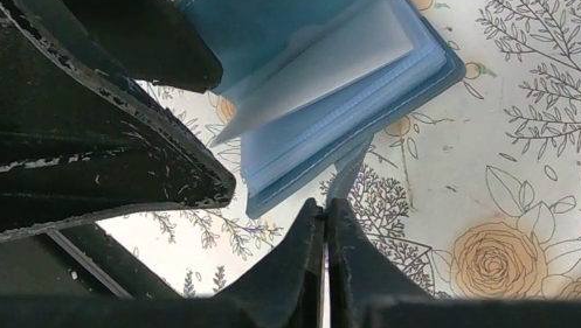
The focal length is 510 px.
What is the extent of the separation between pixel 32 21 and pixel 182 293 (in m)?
0.206

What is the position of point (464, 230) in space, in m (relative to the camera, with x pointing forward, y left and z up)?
(0.224, -0.079, -0.030)

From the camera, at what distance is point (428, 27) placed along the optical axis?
0.623 feet

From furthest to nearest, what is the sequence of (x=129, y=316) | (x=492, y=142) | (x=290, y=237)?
1. (x=492, y=142)
2. (x=290, y=237)
3. (x=129, y=316)

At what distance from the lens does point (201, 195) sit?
15.9 cm

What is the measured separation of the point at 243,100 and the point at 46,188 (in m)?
0.107

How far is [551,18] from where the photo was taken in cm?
21.1

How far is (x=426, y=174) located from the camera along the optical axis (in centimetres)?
23.1

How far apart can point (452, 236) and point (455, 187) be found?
22 mm

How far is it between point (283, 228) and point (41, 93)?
0.509 ft

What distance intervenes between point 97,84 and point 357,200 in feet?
0.493

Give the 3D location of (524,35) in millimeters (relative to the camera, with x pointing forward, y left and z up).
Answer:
(215, -104, 57)

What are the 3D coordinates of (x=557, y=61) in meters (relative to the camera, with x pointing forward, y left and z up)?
(0.210, -0.116, 0.045)

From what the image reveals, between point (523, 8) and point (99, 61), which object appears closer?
point (99, 61)

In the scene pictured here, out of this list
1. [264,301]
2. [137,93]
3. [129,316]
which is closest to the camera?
[129,316]

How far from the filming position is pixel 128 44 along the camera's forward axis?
0.195 meters

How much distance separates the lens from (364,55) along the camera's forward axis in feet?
0.643

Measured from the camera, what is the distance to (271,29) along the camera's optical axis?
0.720 feet

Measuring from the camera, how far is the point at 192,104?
284 mm

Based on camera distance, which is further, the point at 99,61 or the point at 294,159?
the point at 294,159

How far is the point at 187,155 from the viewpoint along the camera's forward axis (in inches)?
5.77

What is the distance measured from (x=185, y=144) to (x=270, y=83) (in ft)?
0.291
